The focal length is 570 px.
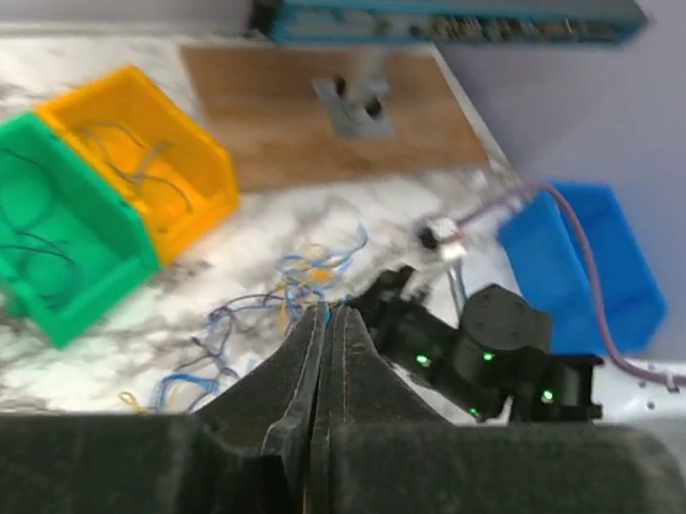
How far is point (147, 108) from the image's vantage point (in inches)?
23.83

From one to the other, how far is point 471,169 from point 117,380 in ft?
1.975

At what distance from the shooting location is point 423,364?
19.58 inches

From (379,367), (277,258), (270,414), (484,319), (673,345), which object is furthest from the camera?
(673,345)

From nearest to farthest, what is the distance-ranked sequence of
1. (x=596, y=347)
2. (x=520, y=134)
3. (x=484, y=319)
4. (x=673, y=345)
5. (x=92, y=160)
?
(x=484, y=319)
(x=92, y=160)
(x=596, y=347)
(x=673, y=345)
(x=520, y=134)

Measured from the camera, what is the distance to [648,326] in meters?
0.779

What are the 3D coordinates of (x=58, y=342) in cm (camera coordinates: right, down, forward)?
(-24.0, 7.2, 48.7)

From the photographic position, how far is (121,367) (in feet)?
1.745

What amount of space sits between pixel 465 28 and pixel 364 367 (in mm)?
482

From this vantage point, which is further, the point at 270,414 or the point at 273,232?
the point at 273,232

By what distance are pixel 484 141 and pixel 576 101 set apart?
15.4 cm

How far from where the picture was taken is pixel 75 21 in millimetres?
686

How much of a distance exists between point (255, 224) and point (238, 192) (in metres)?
0.052

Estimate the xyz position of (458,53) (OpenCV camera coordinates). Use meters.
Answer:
(0.205, -0.363, 1.001)

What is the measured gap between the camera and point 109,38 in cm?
69.9

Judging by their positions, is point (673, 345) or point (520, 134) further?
point (520, 134)

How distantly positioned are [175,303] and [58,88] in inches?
11.15

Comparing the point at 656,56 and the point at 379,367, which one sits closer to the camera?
the point at 379,367

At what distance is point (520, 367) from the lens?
0.444 metres

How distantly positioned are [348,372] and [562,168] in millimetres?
890

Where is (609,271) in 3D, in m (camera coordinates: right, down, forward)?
(0.394, 0.021, 0.829)

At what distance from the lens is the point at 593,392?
0.437 m

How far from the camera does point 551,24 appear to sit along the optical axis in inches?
21.90
